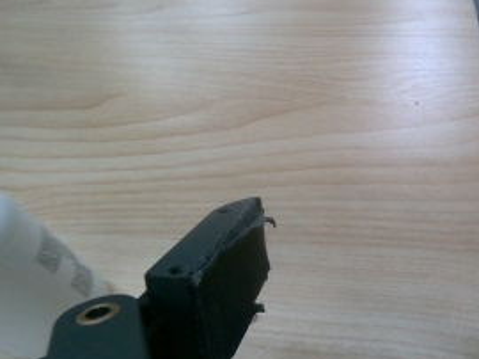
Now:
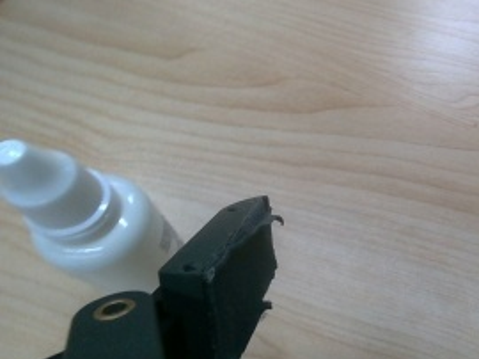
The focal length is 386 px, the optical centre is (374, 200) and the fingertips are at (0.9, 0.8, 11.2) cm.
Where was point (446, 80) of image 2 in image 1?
[379, 72]
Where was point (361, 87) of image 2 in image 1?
[290, 95]
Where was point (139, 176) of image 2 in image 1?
[50, 221]
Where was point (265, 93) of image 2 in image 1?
[190, 118]
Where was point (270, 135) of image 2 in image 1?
[197, 154]
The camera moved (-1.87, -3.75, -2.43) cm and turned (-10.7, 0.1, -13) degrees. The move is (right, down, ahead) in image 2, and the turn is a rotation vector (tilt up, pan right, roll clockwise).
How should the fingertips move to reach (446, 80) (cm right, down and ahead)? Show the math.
Match in image 1: (379, 72)
Lens distortion: small
Corrected for the turn = (379, 72) rotated by (10.7, -0.1, 13) degrees = (418, -9)
Shift in y = -9 - 80 = -89 px
Pixels from centre = -9 - 200 = -209 px
Depth = (focal length * move down - pixels from centre * move ahead) / shift = (386 * (-3.75) - (-209) * (-2.43)) / (-89) = (-1447.5 - 507.87) / (-89) = -1955.37 / (-89) = 22.0 cm
Right of the camera = (x - centre x) * depth / focal length = (446 - 374) * 22.0 / 386 = 4.1 cm
Down from the camera = (y - centre y) * depth / focal length = (80 - 200) * 22.0 / 386 = -6.8 cm
Offset = (right, down, depth) - fingertips = (4.1, -6.8, 22.0) - (0.9, 0.8, 11.2) = (3.2, -7.6, 10.8) cm
Would closing now pinch that exact spot? no
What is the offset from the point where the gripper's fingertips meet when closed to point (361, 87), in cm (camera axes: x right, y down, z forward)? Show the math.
Match in image 1: (290, 95)
Lens distortion: small
Corrected for the turn = (290, 95) rotated by (10.7, -0.1, 13) degrees = (319, -5)
Shift in y = -5 - 87 = -92 px
Pixels from centre = -5 - 200 = -205 px
Depth = (focal length * move down - pixels from centre * move ahead) / shift = (386 * (-3.75) - (-205) * (-2.43)) / (-92) = (-1447.5 - 498.15) / (-92) = -1945.65 / (-92) = 21.1 cm
Right of the camera = (x - centre x) * depth / focal length = (361 - 374) * 21.1 / 386 = -0.7 cm
Down from the camera = (y - centre y) * depth / focal length = (87 - 200) * 21.1 / 386 = -6.2 cm
Offset = (right, down, depth) - fingertips = (-0.7, -6.2, 21.1) - (0.9, 0.8, 11.2) = (-1.6, -7.0, 9.9) cm
Would closing now pinch that exact spot? no
